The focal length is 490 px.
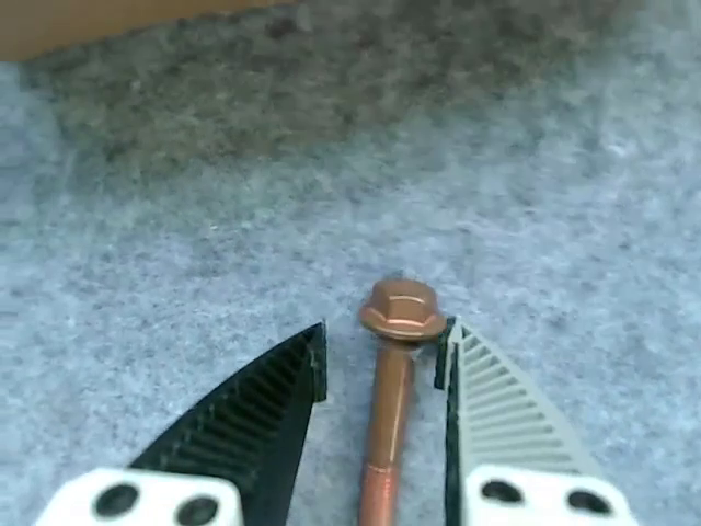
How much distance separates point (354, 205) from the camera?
0.118 meters

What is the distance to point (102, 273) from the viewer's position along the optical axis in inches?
4.74

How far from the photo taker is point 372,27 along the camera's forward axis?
0.364ft

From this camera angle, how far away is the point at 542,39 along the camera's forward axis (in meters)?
0.112

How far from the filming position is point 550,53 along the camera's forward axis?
0.369 feet

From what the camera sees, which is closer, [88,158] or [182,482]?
[182,482]

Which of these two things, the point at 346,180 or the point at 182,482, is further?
the point at 346,180

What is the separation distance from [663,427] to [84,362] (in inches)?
5.93

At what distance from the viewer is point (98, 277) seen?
0.121 meters

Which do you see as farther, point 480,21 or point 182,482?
point 480,21

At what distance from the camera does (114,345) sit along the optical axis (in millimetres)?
124

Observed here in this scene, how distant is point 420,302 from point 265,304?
38mm

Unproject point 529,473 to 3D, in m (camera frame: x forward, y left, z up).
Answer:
(0.075, -0.027, -0.032)

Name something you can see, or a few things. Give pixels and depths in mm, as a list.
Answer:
- copper bolt (392, 395): 118 mm

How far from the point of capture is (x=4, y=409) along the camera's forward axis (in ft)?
0.417

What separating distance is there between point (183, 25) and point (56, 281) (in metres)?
0.067

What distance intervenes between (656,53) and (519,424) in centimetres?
9.0

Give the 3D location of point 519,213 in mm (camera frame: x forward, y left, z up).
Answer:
(119, -41, 12)
